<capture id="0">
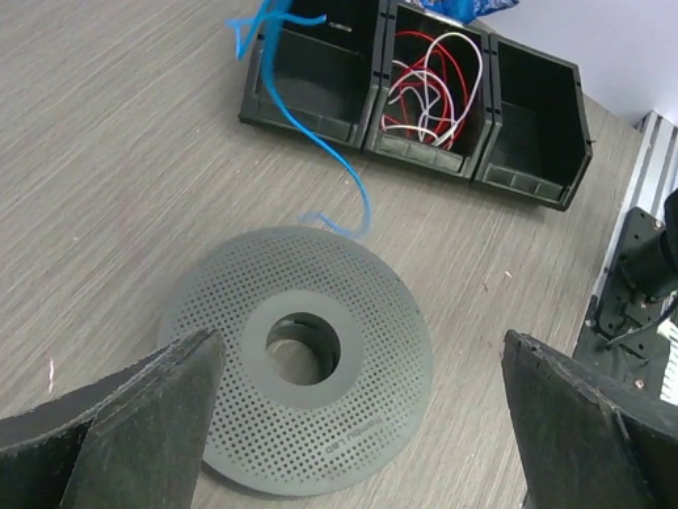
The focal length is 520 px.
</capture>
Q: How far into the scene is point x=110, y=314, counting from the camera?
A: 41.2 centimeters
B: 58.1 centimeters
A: A
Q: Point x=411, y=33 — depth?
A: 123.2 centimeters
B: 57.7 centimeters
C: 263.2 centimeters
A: B
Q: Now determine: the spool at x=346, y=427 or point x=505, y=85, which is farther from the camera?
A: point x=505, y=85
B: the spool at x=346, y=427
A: A
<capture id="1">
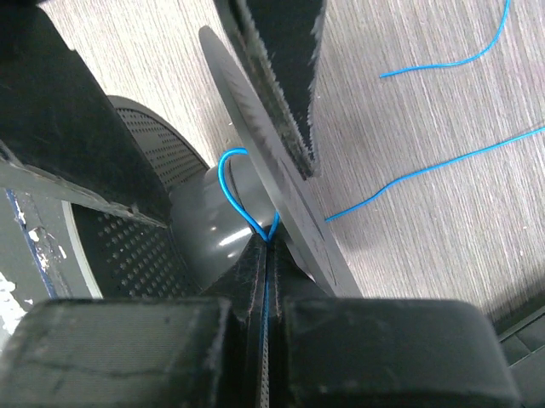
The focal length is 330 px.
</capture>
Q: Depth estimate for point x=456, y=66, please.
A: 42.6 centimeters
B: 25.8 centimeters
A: B
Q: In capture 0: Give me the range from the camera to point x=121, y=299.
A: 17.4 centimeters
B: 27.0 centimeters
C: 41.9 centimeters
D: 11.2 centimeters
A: C
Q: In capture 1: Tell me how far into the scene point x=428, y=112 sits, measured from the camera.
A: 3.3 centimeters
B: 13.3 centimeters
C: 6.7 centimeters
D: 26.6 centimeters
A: D
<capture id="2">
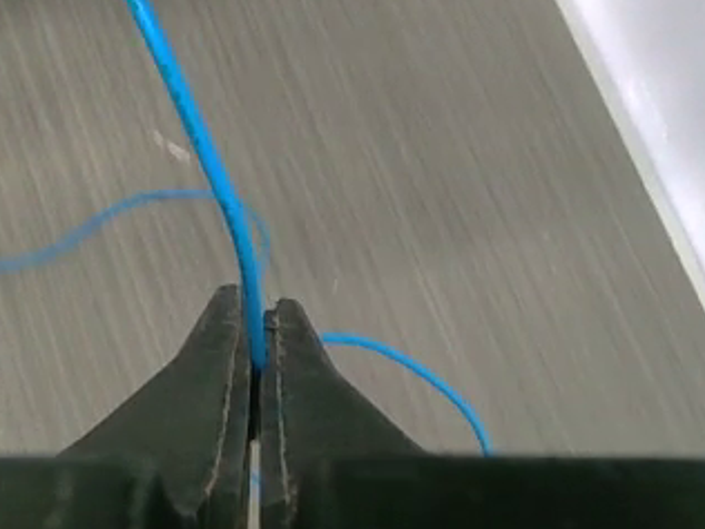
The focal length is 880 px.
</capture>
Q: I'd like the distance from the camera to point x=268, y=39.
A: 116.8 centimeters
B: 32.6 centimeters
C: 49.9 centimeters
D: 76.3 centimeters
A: C
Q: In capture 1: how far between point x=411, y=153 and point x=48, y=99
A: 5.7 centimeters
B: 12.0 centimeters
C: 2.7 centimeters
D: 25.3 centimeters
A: D
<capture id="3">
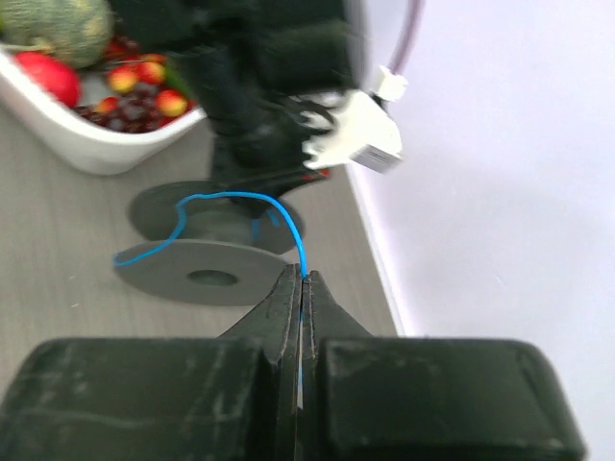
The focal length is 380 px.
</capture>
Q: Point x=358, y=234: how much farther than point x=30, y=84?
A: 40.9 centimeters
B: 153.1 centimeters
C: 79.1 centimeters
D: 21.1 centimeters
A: A
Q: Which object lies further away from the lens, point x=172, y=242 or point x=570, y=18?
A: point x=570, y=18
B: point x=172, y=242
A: A
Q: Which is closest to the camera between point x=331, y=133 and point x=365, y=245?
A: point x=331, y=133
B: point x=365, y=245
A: A
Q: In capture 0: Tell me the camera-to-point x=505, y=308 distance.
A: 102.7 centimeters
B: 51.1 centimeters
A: B
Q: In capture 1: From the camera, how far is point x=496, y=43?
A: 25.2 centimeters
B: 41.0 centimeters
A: A
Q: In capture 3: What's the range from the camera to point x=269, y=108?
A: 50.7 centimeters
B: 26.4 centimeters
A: B
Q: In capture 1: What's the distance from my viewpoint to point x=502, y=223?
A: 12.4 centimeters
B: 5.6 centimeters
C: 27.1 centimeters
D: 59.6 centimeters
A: C
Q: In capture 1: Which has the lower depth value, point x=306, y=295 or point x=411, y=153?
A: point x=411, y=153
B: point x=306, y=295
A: B
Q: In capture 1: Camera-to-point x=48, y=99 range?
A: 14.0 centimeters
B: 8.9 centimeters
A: B
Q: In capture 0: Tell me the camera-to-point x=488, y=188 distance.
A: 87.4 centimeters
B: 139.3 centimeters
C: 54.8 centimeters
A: C
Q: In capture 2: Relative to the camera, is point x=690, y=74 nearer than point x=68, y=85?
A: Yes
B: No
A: B
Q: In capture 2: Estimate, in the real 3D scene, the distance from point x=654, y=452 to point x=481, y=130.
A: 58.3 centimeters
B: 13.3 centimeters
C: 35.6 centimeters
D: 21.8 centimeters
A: D
